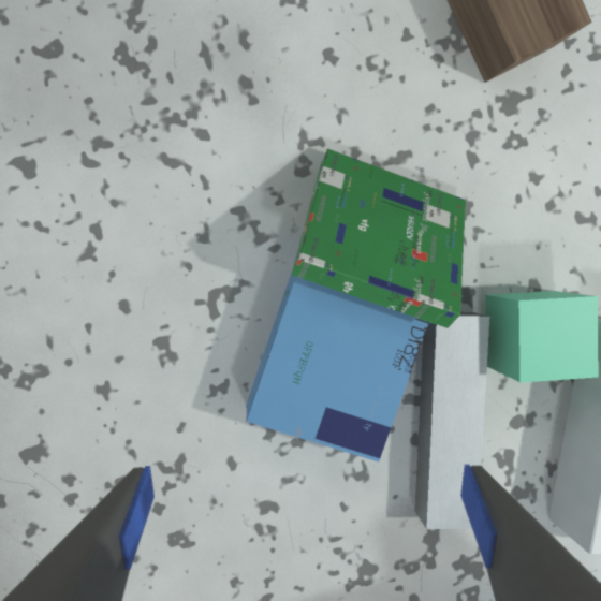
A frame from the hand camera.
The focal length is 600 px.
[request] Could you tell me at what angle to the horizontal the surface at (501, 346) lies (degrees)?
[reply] 90°
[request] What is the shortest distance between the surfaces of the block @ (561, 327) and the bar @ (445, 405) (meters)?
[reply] 0.007 m
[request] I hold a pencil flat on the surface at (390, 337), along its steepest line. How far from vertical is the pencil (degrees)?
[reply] 90°
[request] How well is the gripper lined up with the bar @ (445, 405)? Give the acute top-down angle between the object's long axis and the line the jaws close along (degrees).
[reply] 88°
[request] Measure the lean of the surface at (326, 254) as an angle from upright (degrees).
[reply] 52°
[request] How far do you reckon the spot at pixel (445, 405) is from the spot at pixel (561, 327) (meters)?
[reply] 0.068 m
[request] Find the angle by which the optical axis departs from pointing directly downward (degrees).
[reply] 7°
